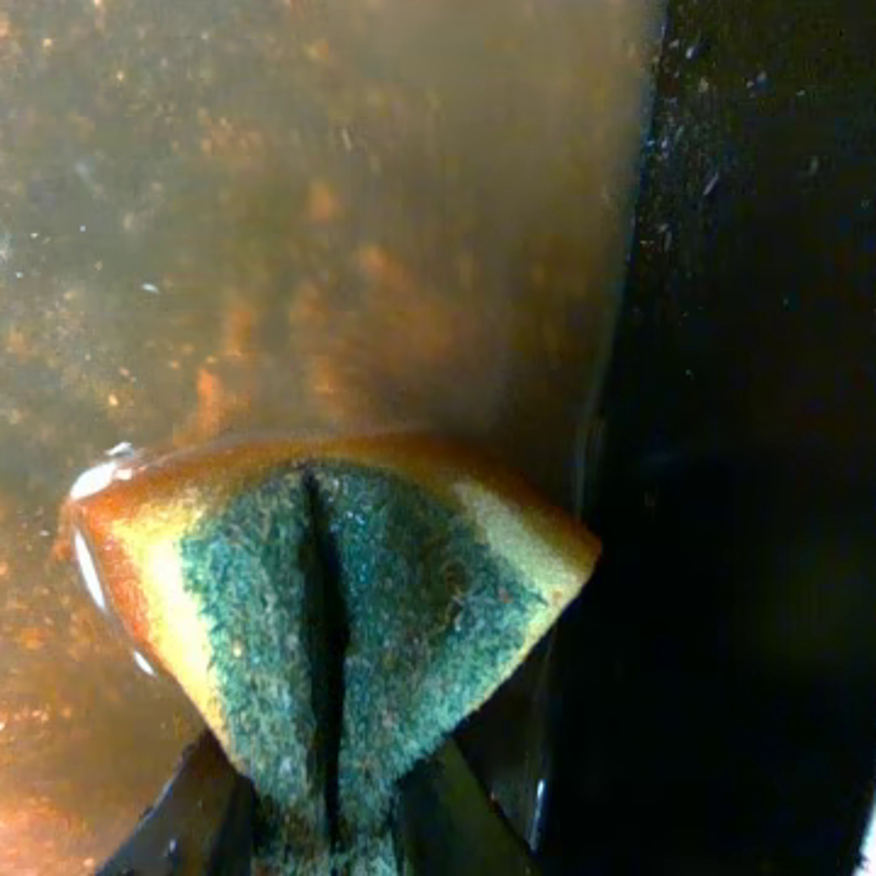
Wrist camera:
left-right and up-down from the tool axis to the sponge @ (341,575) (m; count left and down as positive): (0.00, -0.03)
